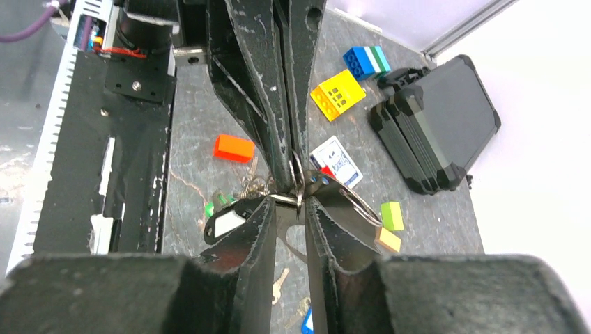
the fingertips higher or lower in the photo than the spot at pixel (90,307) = Higher.
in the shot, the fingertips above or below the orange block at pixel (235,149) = Below.
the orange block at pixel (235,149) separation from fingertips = 28.4 centimetres.
